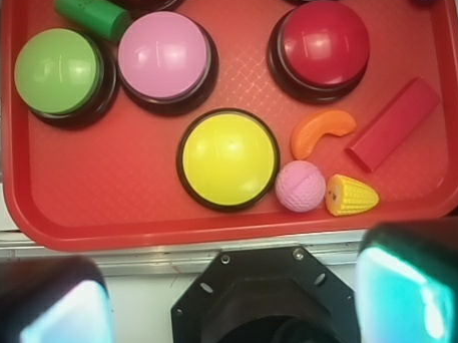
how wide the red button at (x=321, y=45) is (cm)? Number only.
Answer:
7.6
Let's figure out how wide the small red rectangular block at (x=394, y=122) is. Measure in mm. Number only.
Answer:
31
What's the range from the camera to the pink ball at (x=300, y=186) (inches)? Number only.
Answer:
10.2
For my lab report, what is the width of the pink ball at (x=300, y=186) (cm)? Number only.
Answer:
4.0
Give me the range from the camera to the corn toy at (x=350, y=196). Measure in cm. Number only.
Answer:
26.2
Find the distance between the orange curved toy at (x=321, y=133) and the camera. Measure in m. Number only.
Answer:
0.281
